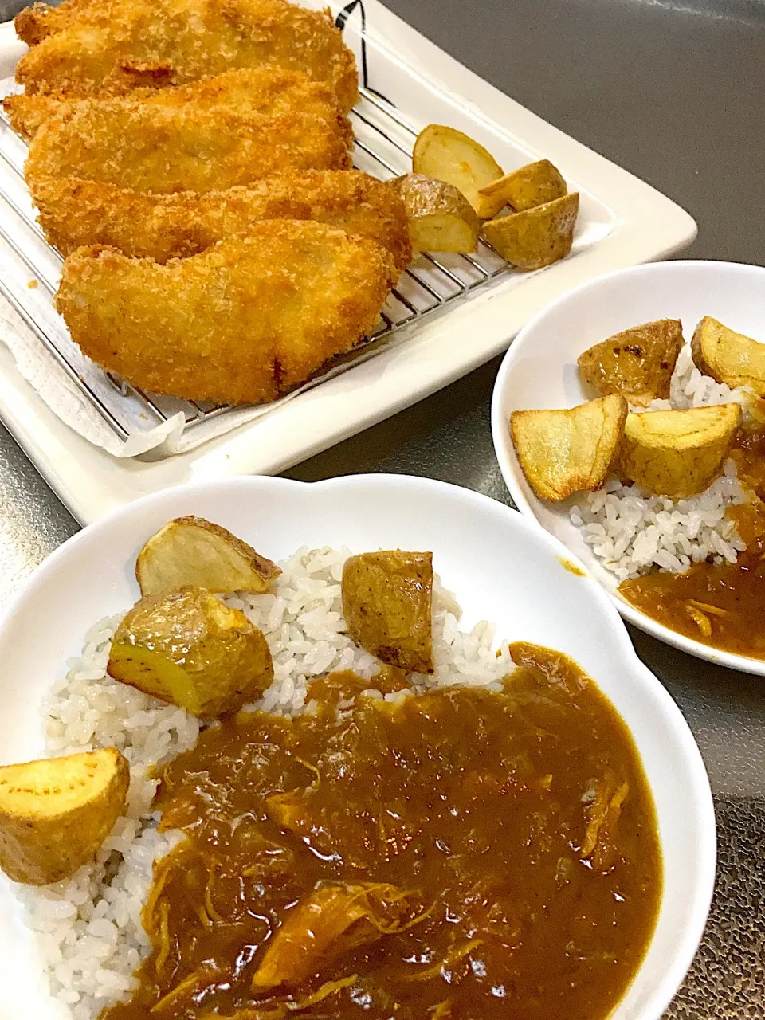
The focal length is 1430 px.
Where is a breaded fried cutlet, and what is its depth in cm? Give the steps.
Position in the image: (219, 213)
Opposite edges: (42, 217), (403, 207)
Apparent size = sqrt((403 - 42)**2 + (217 - 207)**2) = 361 px
Physical size ~ 13.3 cm
Depth = focal length * physical size / apparent size = 1430 * 13.3 / 361 = 52.7 cm
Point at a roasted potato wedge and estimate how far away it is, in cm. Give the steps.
Position in the image: (191, 652)
Opposite edges: (115, 633), (272, 674)
Apparent size = sqrt((272 - 115)**2 + (674 - 633)**2) = 162 px
Physical size ~ 4.6 cm
Depth = focal length * physical size / apparent size = 1430 * 4.6 / 162 = 40.6 cm
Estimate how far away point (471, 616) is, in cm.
44.7
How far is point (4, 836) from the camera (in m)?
0.366
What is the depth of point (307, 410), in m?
0.489
